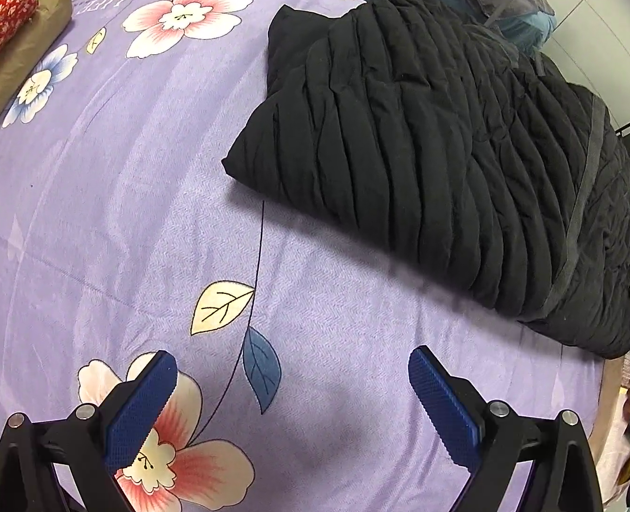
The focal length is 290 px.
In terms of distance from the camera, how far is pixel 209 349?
7.13 inches

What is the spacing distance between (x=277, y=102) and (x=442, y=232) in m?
0.127

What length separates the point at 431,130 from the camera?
6.28 inches

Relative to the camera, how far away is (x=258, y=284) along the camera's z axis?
7.57 inches

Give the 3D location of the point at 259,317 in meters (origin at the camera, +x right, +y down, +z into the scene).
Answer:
(-0.037, 0.041, 0.188)

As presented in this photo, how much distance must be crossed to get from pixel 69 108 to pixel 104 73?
55 mm

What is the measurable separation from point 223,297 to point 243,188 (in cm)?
8.0

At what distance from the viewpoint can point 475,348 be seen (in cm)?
21.0

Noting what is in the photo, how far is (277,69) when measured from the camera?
0.647 ft

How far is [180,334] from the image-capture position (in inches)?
7.12

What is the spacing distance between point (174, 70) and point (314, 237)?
0.720 ft

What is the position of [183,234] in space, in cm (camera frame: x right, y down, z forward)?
(-9.2, -1.6, 19.1)

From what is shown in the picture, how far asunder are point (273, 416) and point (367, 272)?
12.1 centimetres

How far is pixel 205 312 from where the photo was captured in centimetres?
18.6

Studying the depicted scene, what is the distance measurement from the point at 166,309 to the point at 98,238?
0.084m

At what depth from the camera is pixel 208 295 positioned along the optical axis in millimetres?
188

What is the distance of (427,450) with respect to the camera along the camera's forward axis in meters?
0.185

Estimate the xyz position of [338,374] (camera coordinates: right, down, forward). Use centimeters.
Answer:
(1.7, 8.1, 18.8)
